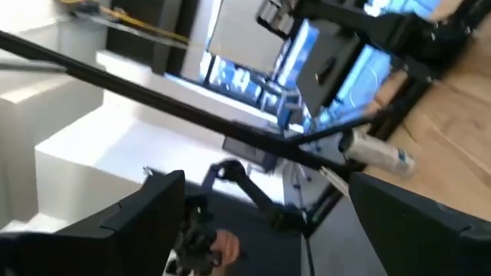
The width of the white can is 54mm.
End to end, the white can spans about 161mm.
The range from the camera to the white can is 501mm.
